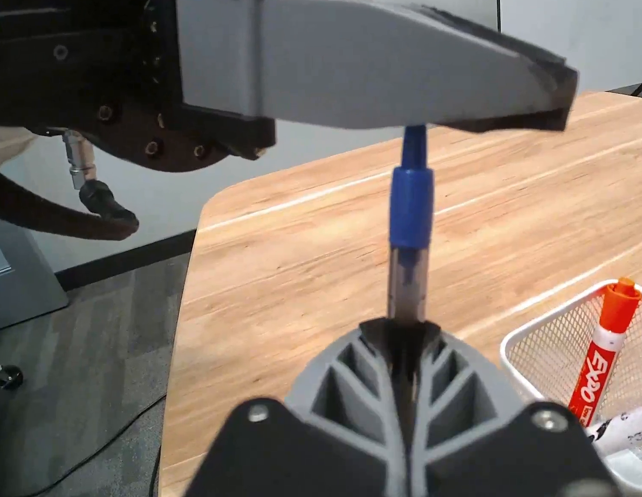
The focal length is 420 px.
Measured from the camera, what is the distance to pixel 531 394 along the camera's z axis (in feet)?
0.541

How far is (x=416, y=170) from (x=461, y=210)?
1.460 ft

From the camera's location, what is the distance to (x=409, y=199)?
3.93 inches

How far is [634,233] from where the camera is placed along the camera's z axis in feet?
1.295

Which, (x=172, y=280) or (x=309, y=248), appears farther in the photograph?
(x=172, y=280)

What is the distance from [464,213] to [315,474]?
0.483 metres

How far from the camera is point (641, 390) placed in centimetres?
20.4

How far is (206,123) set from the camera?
0.323 ft

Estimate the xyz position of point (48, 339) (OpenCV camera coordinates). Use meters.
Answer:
(-1.130, 0.381, 1.738)

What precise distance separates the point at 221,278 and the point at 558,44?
86.23 inches

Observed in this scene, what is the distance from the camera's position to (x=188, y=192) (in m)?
1.992

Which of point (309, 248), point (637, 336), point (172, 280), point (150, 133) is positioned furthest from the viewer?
point (172, 280)

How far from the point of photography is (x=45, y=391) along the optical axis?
148.2cm

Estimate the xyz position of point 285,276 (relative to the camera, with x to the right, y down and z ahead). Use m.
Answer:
(-0.042, 0.031, 0.475)

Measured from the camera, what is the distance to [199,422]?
0.335 m

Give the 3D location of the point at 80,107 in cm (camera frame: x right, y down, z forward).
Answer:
(-5.7, -3.2, 9.7)

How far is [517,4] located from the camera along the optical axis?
5.589ft

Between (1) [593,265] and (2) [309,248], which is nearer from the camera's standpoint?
(1) [593,265]

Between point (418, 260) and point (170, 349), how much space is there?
1.583 metres

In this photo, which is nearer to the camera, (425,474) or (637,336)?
(425,474)

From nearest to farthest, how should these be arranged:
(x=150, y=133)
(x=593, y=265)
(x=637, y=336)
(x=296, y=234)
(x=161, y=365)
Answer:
(x=150, y=133)
(x=637, y=336)
(x=593, y=265)
(x=296, y=234)
(x=161, y=365)

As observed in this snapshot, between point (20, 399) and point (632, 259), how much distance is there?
6.107ft

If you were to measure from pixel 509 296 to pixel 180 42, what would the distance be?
358 millimetres
